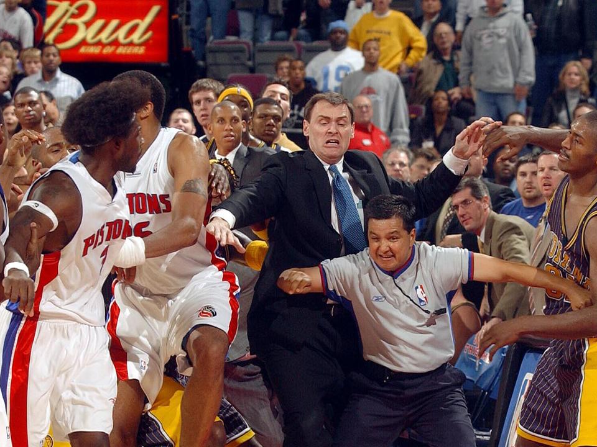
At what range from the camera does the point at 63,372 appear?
8.64 m

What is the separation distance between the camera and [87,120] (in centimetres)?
854

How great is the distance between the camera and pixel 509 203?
16039 millimetres

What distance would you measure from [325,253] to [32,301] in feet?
10.9

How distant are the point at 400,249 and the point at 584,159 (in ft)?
4.23

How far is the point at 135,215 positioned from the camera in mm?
10193

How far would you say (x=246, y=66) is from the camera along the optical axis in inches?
1008

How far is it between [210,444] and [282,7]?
52.8 ft

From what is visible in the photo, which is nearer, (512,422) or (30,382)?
(30,382)

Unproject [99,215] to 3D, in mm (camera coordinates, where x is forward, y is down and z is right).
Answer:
(8482, -37, -864)

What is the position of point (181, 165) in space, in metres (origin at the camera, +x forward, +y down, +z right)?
(10.07, -0.30, -0.61)

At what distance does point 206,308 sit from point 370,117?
10025 millimetres

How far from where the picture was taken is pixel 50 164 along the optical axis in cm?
1292

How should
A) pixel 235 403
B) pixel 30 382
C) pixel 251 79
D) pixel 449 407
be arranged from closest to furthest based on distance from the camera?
1. pixel 30 382
2. pixel 449 407
3. pixel 235 403
4. pixel 251 79

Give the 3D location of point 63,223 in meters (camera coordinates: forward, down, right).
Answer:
(8.23, 0.00, -0.99)

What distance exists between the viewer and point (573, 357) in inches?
373

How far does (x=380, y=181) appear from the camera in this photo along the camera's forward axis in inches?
444

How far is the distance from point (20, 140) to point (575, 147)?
2829mm

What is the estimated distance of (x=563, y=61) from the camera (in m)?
24.2

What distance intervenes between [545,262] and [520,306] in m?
3.58

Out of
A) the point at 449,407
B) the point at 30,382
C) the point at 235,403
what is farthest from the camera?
the point at 235,403

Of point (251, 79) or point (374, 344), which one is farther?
point (251, 79)

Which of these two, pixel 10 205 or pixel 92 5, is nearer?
pixel 10 205
